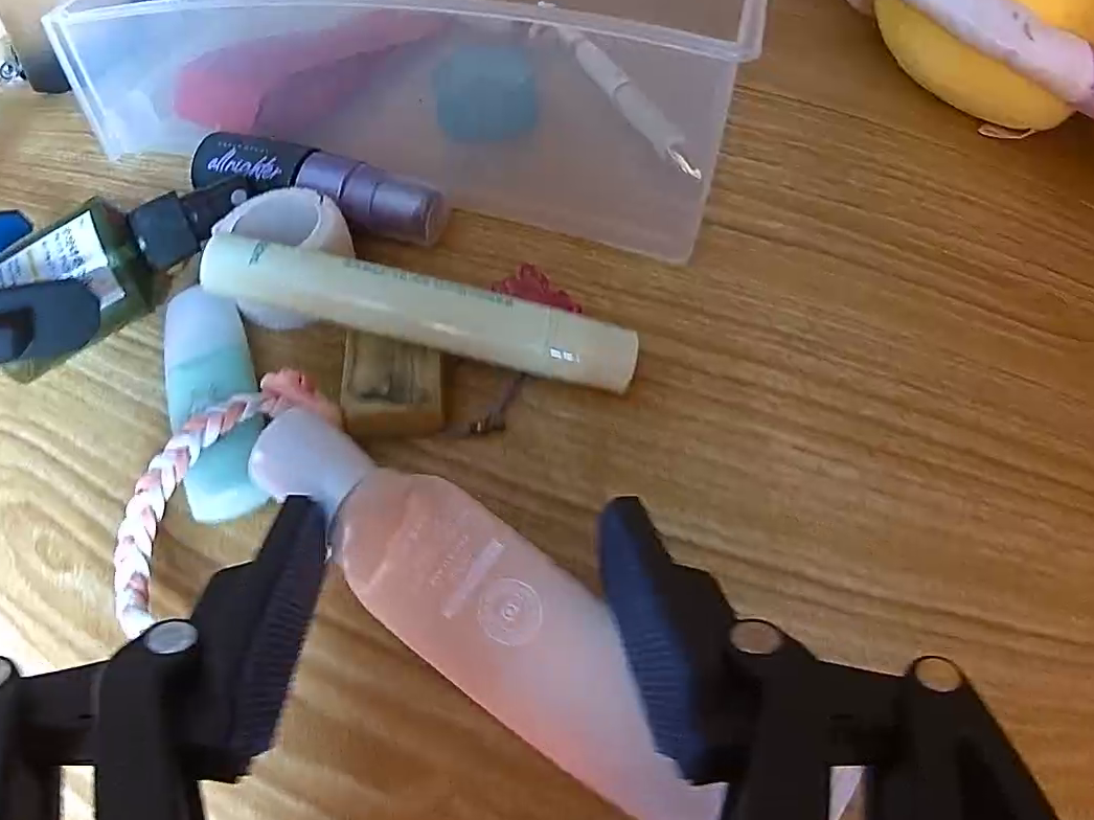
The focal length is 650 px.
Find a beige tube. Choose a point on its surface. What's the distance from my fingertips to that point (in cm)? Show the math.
Where the fingertips would meet: at (463, 533), depth ~ 12.9 cm
Beige tube: at (373, 299), depth ~ 14.8 cm
Forward = object depth - fingertip depth = 14.8 - 12.9 = 1.9 cm
Right of the fingertips ~ -2.1 cm
Down from the fingertips ~ -4.9 cm
Straight-line distance = sqrt(forward**2 + right**2 + down**2) = sqrt(1.9**2 + (-2.1)**2 + (-4.9)**2) = 5.7 cm
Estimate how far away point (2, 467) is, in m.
0.16
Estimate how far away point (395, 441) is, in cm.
15.6
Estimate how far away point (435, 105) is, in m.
0.17
